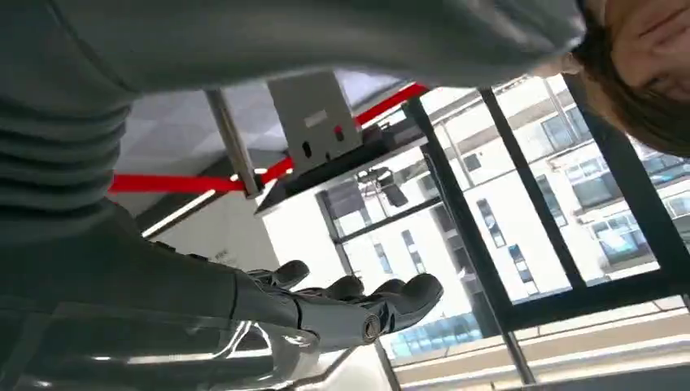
Along the camera's optical axis, how much farther is the point at (329, 258) than the point at (661, 274)? Reply in plain English.
=> The range offset of the point at (329, 258) beyond the point at (661, 274) is 0.98 m.
Along the camera's optical axis, how much farther is the point at (405, 231) than the point at (340, 362)? Reply in plain English.
=> The range offset of the point at (405, 231) beyond the point at (340, 362) is 0.60 m.
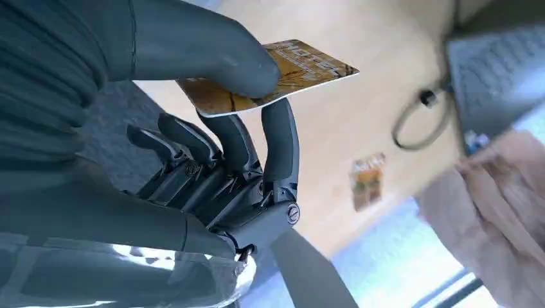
Along the camera's optical axis, how much farther is the point at (470, 292) than the point at (355, 208)? Reply in plain English.
=> The range offset of the point at (470, 292) beyond the point at (355, 208) is 2.21 m.
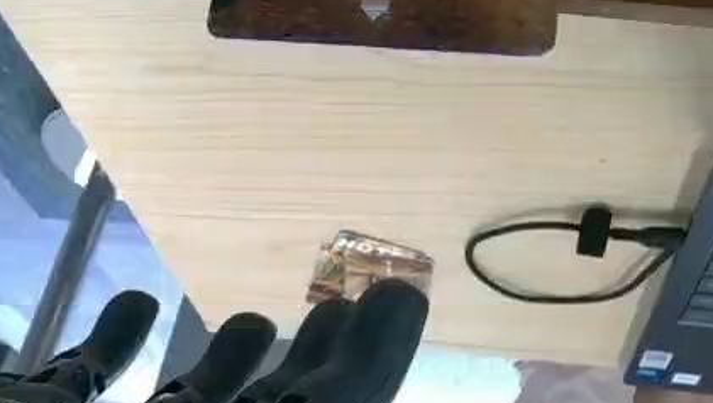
Along the camera's optical axis, how much farther is the point at (9, 339) than the point at (380, 9)? Reply in plain English.
=> The range offset of the point at (9, 339) beyond the point at (380, 9) is 2.62 m.
